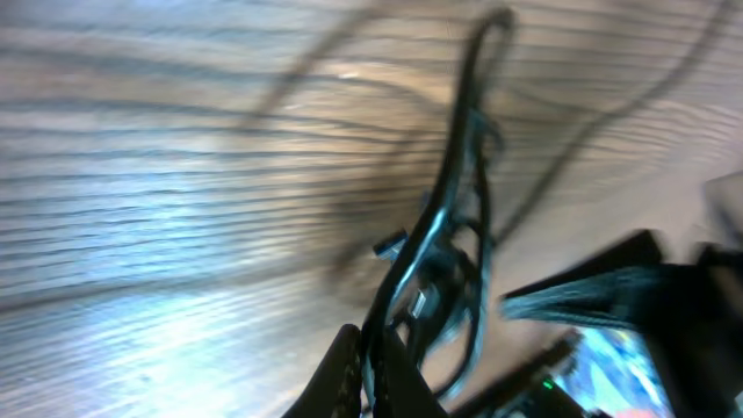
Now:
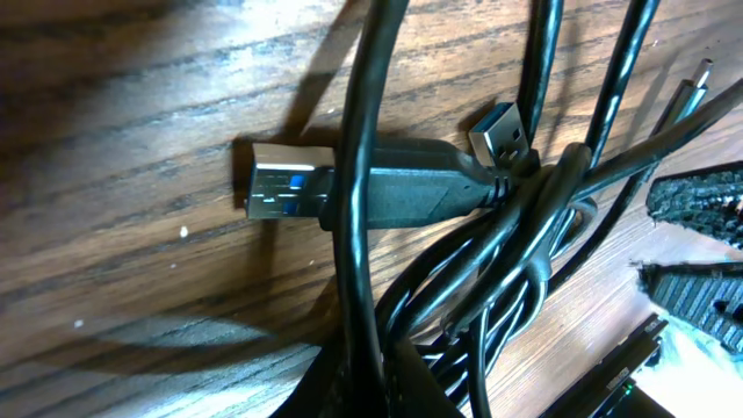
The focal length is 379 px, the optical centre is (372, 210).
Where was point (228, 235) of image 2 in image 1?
[359, 86]
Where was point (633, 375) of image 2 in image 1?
[553, 373]
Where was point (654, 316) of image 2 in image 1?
[573, 329]
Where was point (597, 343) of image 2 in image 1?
[527, 330]
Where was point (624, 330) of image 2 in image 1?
[549, 331]
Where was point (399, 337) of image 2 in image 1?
on the gripper
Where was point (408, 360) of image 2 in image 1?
on the gripper
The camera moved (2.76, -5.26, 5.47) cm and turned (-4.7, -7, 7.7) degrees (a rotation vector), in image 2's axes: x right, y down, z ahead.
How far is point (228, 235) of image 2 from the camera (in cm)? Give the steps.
In image 1: (359, 86)
Lens distortion: small
Corrected for the turn = (359, 86) rotated by (4.7, 7, -7.7) degrees = (386, 50)
Parallax in y = 50 − 235 = -185 px
Pixels from centre = 50 − 210 = -160 px
Depth = (focal length × move down − pixels from centre × move ahead) / parallax = (379 × (-5.26) − (-160) × 5.47) / (-185) = (-1993.54 − (-875.2)) / (-185) = -1118.34 / (-185) = 6.0 cm
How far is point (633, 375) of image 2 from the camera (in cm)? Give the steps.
In image 1: (553, 373)
Lens distortion: small
Corrected for the turn = (553, 373) rotated by (4.7, 7, -7.7) degrees = (627, 318)
Parallax in y = 318 − 375 = -57 px
Pixels from centre = 318 − 210 = 108 px
Depth = (focal length × move down − pixels from centre × move ahead) / parallax = (379 × (-5.26) − 108 × 5.47) / (-57) = (-1993.54 − 590.76) / (-57) = -2584.3 / (-57) = 45.3 cm
